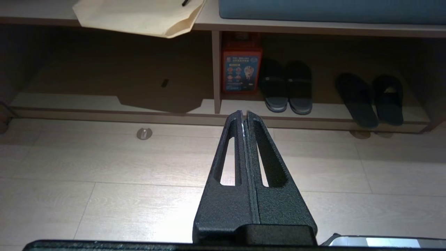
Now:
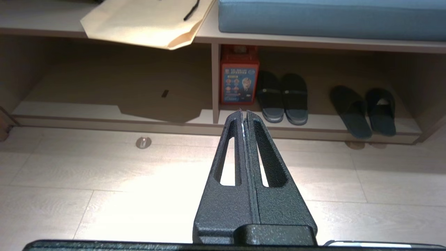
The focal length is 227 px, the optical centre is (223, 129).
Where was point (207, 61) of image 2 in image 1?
[208, 48]
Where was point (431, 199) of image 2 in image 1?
[437, 190]
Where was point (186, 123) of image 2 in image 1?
[188, 113]
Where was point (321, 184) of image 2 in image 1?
[325, 175]
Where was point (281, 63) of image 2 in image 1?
[284, 50]
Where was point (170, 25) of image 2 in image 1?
[168, 12]
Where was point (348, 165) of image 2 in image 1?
[353, 155]
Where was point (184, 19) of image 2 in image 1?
[182, 5]
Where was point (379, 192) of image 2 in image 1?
[384, 183]
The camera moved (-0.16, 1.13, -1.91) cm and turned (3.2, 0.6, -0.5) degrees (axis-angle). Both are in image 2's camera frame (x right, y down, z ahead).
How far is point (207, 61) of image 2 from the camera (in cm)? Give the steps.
Match in image 1: (208, 48)
Lens distortion: small
Corrected for the turn = (208, 48) rotated by (-3.2, -0.6, 0.5) degrees = (207, 62)
Disparity in y = 62 - 61 = 1 px, too small to triangulate
Depth: about 108.5 cm
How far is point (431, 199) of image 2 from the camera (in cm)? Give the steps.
Match in image 1: (437, 190)
Lens distortion: small
Corrected for the turn = (437, 190) rotated by (-3.2, -0.6, 0.5) degrees = (436, 205)
Disparity in y = 205 - 199 = 6 px, too small to triangulate
Depth: about 77.6 cm
